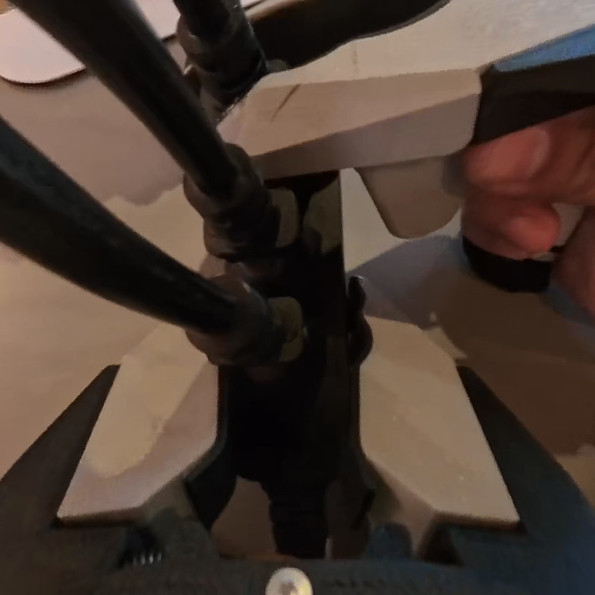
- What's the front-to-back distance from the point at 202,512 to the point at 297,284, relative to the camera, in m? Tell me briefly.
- 0.03 meters farther.
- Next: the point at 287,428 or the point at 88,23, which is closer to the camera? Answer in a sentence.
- I'd say the point at 88,23.
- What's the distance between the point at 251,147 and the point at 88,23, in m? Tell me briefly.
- Estimated: 0.05 meters.
